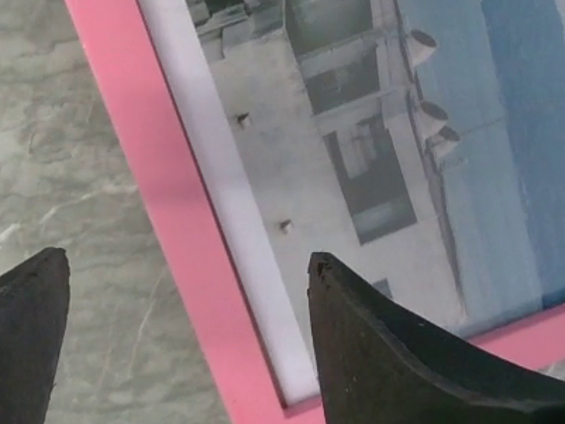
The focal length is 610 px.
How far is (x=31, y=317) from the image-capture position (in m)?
0.110

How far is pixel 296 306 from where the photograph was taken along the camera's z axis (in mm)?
232

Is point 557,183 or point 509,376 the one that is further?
point 557,183

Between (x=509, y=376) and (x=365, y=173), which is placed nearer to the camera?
(x=509, y=376)

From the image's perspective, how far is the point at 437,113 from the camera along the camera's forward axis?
8.73 inches

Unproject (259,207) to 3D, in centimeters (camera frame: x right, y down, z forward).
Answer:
(-0.9, -0.2, 21.8)

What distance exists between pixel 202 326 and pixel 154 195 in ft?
0.170

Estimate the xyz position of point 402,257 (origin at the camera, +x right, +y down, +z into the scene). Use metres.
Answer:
(0.044, 0.017, 0.236)

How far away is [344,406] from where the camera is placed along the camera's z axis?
4.10 inches

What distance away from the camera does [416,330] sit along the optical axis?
98 mm

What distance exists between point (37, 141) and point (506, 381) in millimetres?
174

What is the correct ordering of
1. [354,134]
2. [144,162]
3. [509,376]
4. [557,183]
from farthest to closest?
[557,183] > [354,134] > [144,162] > [509,376]

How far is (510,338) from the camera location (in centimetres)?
25.1

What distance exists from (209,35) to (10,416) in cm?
13.4

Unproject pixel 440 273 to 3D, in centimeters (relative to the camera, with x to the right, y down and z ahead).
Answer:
(5.9, 2.3, 24.2)

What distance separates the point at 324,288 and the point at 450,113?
124 millimetres

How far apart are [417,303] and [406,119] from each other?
0.072 metres

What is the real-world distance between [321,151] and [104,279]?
0.304 ft

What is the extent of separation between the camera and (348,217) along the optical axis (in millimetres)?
226

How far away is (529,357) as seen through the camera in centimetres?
25.5

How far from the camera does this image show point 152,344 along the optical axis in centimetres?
23.6

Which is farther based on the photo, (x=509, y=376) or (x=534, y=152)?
(x=534, y=152)

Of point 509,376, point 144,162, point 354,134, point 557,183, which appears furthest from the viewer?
point 557,183
